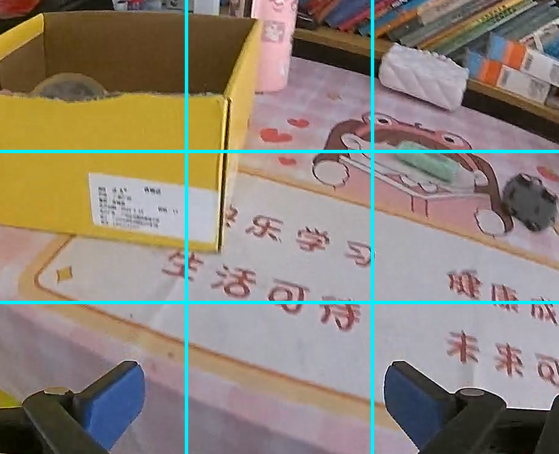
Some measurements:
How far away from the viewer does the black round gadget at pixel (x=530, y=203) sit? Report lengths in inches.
15.7 in
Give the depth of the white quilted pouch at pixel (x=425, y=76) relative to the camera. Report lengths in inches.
23.0 in
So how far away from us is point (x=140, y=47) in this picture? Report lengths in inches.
16.6 in
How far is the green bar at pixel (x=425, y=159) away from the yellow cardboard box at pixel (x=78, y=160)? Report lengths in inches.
12.9 in
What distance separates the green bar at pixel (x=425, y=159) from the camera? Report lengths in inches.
17.5 in
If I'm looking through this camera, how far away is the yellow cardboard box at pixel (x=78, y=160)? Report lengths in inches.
10.6 in
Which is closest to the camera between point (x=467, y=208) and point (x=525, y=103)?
point (x=467, y=208)
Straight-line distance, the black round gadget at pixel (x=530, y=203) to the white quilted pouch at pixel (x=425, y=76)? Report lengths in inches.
10.4 in
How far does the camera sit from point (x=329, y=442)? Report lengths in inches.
8.5 in
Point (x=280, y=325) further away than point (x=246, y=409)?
yep
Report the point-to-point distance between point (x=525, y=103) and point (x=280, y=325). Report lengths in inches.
23.1 in
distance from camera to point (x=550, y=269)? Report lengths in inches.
14.1 in
